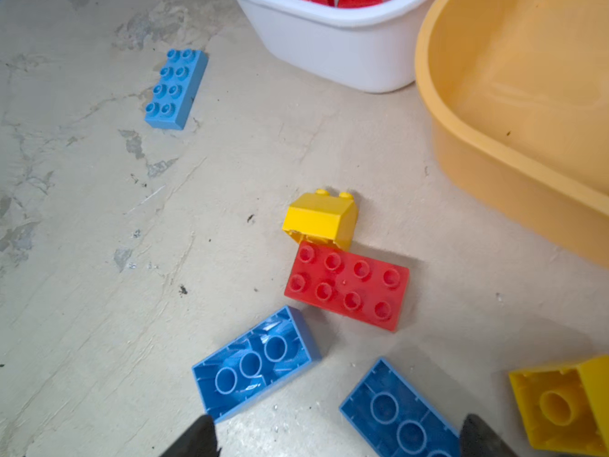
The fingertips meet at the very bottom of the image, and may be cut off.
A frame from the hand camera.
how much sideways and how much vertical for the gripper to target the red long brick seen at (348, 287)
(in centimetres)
0.7cm to the right, then 0.2cm up
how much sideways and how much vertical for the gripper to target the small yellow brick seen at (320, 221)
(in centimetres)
0.8cm to the left, then 3.2cm up
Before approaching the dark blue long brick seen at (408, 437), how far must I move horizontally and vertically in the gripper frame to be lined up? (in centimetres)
3.4cm to the right, then 4.4cm down
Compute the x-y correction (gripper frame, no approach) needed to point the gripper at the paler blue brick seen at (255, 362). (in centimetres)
4.4cm to the left, then 3.5cm down
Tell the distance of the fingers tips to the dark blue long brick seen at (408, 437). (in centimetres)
6.4cm
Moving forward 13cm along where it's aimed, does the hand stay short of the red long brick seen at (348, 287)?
No
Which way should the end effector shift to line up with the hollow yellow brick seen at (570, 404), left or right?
Right
